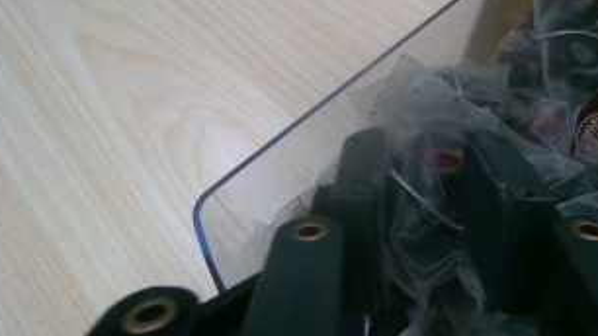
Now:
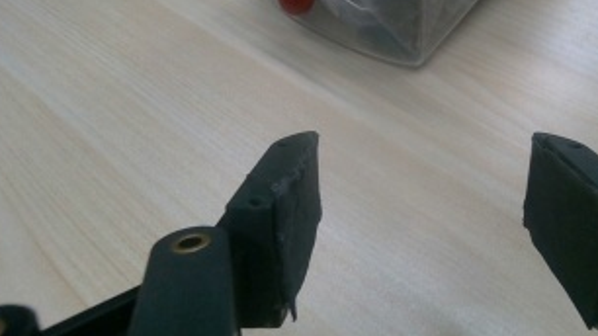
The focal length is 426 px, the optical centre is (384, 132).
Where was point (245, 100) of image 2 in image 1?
out of view
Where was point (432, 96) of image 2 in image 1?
out of view
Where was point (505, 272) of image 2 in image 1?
out of view
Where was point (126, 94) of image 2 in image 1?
out of view
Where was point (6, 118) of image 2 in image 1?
out of view
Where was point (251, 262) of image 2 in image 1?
on the gripper
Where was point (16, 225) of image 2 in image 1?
out of view
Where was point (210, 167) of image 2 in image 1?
out of view
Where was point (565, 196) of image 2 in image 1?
on the gripper
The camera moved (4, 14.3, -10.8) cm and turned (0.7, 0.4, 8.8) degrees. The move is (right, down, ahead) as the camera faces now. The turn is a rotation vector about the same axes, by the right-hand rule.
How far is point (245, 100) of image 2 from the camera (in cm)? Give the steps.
In image 1: out of view, so can't triangulate
Estimated depth ≈ 19.9 cm
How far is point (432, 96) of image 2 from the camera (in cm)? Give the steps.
In image 1: out of view, so can't triangulate
Estimated depth ≈ 20.8 cm
